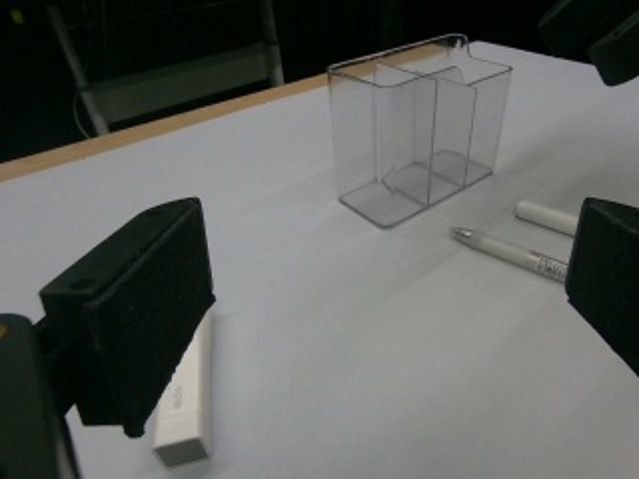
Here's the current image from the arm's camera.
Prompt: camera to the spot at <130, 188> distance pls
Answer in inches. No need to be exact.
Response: about 15 inches

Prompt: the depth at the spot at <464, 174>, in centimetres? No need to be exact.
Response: about 33 centimetres

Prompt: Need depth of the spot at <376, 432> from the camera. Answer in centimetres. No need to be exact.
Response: about 19 centimetres

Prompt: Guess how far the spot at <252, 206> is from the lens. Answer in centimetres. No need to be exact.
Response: about 35 centimetres

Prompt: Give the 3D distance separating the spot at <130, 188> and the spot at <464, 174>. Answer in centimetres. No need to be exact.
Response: about 28 centimetres

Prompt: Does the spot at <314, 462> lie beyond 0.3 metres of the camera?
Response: no

